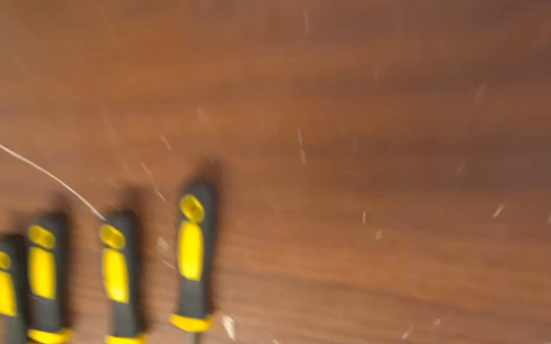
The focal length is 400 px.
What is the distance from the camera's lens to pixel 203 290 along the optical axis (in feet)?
0.547

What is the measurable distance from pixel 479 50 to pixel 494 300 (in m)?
0.086

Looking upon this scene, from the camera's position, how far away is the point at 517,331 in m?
0.168

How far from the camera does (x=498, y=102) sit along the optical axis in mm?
172

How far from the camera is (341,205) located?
174 millimetres

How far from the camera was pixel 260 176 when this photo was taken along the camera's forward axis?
177 millimetres

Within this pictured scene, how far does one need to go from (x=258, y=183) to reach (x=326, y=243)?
0.120ft

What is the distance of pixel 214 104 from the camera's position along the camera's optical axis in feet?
0.589

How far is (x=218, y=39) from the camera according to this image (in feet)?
0.591

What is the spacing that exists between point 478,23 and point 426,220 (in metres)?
0.069

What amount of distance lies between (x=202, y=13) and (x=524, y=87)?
0.124m

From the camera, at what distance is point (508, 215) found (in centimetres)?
17.0

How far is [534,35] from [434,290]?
0.299 ft

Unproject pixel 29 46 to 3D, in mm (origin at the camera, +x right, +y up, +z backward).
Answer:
(-124, 60, -187)

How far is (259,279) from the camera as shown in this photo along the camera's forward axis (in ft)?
0.575

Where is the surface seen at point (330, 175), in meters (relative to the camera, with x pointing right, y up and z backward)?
(0.021, -0.003, -0.175)

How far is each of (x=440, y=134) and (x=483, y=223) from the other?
35 millimetres

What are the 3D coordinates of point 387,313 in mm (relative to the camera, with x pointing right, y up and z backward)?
(44, -55, -171)
